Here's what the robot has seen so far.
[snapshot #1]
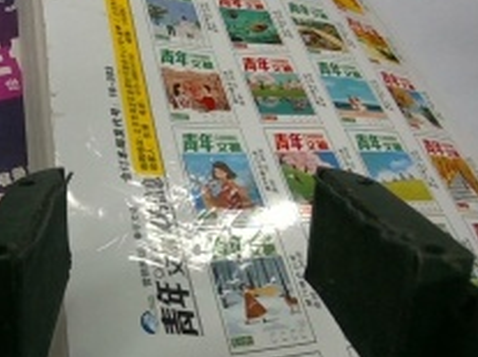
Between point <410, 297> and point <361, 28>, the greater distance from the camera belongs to point <361, 28>.
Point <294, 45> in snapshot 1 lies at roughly 8.2 in from the camera.
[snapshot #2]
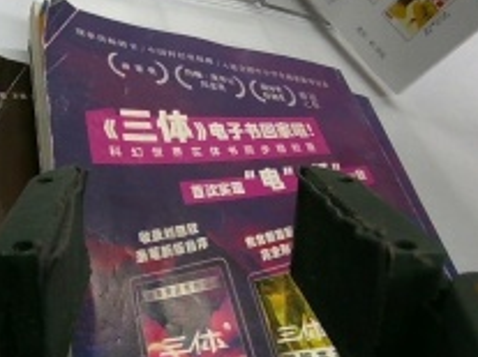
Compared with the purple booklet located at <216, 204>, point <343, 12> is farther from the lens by 6.0 in.
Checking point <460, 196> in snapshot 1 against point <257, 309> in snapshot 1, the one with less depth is point <257, 309> in snapshot 1.
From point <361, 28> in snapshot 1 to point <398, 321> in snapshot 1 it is 7.6 in.
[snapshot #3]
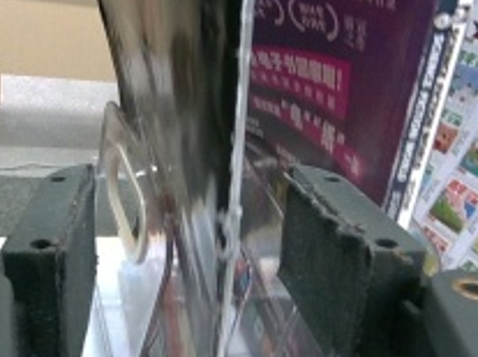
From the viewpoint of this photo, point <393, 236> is 3.2 in away.
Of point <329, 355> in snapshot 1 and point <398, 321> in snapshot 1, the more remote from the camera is point <329, 355> in snapshot 1.
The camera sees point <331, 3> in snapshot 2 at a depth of 14.1 in.
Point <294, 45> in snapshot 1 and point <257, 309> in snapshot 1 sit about 4.6 in from each other.
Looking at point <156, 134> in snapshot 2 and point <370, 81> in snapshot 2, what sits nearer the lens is point <156, 134> in snapshot 2.
